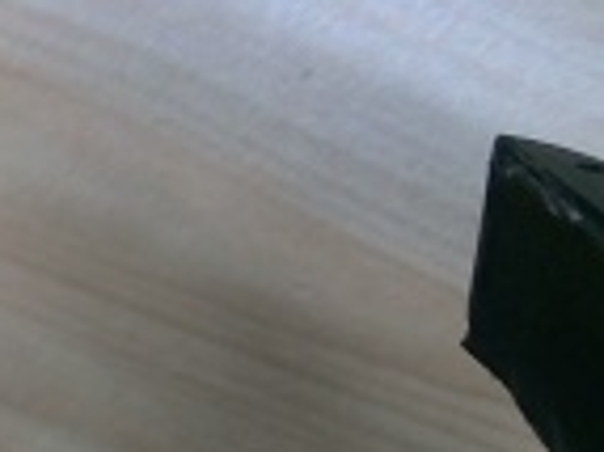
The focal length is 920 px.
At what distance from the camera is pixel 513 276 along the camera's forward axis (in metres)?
0.099

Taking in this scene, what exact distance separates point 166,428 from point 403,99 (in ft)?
0.196

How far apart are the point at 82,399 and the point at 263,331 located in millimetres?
28

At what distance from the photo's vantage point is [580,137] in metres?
0.148

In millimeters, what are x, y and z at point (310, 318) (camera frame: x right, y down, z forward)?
(1, 13, 137)

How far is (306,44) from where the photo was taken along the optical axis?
0.457 ft

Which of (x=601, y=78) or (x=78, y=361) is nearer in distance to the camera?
(x=78, y=361)

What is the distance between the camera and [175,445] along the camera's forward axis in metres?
0.131

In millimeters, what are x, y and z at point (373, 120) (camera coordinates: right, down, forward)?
(10, -16, 141)

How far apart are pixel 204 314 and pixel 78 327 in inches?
0.72

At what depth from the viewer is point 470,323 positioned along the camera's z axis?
0.108 m

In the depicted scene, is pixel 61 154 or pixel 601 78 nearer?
pixel 61 154

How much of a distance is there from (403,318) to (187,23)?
0.176 feet

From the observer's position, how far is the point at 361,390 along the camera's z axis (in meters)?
0.138

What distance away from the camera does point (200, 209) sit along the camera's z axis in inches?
5.27

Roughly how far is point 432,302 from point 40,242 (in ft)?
0.190

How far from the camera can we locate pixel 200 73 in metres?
0.135

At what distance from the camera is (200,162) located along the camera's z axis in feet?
0.441

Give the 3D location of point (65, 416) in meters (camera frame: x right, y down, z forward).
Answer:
(-0.033, 0.027, 0.128)

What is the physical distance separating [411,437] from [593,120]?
2.18 inches
